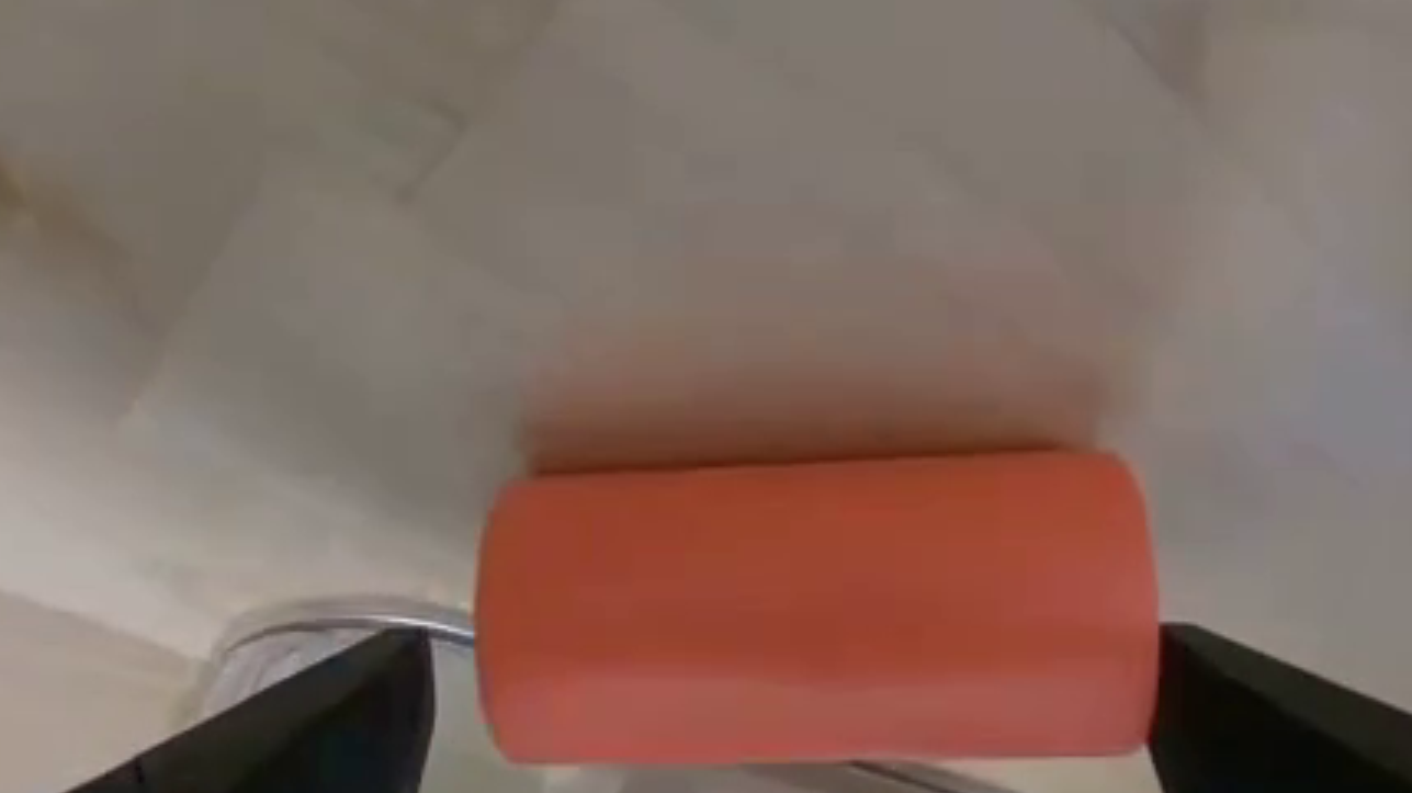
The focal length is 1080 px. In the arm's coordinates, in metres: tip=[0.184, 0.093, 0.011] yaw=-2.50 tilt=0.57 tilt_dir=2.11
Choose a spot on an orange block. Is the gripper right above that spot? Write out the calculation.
Orange block: at (863, 610)
Going straight down, the gripper lands at: (798, 669)
Offset right in the picture ~ 0.004 m
Offset up in the picture ~ 0.017 m
Picture right, in the arm's axes = (cos(yaw), sin(yaw)) = (cos(-2.50), sin(-2.50)) = (-0.801, -0.598)
Picture up, in the arm's axes = (-sin(yaw), cos(yaw)) = (0.598, -0.801)
Move = offset right * picture right + offset up * picture up = 0.004 * (-0.801, -0.598) + 0.017 * (0.598, -0.801) = (0.007, -0.016) m
Goal = tip + move = (0.184, 0.093) + (0.007, -0.016) = (0.191, 0.077) m
Length of the move = sqrt(0.007**2 + (-0.016)**2) = 0.017 m
Lined up (within 0.02 m)? 0.017 < 0.02, so yes
